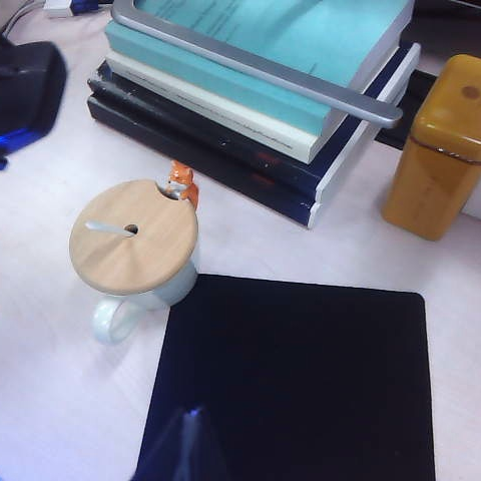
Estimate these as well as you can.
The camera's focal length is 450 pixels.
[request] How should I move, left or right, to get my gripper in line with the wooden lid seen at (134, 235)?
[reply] left
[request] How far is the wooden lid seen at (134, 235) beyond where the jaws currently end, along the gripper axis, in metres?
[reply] 0.25 m
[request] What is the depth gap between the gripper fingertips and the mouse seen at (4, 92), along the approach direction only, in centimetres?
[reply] 16 cm
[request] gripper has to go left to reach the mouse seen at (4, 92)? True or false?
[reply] true
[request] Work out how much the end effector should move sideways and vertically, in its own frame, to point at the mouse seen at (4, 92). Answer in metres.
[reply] 0.10 m left, 0.03 m up
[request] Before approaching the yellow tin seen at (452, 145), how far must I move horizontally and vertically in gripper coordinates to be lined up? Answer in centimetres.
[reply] 16 cm right, 3 cm down
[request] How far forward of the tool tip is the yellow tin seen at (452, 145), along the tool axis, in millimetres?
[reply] 254 mm
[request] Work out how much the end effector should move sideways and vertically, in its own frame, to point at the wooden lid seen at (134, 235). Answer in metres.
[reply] 0.07 m left, 0.11 m down
